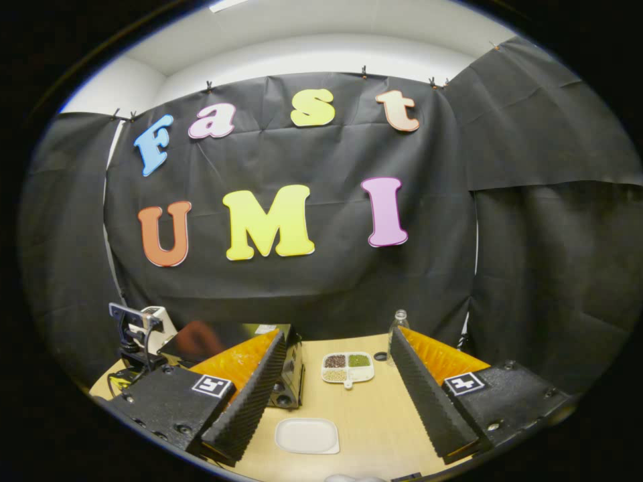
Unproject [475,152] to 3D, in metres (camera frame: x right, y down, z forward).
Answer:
(0.671, -0.454, 0.680)

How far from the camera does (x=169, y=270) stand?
75.7cm

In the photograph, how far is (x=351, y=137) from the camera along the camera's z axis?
2.611 feet

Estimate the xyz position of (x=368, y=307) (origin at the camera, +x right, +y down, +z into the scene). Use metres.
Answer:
(0.187, 0.308, 0.820)

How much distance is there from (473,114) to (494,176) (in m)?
0.364

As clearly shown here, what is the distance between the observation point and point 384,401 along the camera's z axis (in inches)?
15.35

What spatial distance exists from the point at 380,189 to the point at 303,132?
42.2 cm

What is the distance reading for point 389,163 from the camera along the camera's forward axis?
0.802 m

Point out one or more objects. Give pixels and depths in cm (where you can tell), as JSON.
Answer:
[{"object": "oven", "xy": [219, 338], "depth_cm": 48.3}, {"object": "empty white plate", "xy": [307, 434]}]

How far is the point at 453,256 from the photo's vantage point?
2.640 ft

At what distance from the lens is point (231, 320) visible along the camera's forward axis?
783mm

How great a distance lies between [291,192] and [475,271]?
36.04 inches

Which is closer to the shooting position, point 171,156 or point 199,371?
point 199,371

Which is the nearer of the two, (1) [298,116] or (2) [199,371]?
(2) [199,371]

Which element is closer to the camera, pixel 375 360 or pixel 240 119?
pixel 375 360

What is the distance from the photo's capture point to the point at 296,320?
0.805 meters

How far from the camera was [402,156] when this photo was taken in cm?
79.1

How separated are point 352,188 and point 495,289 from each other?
78.2cm
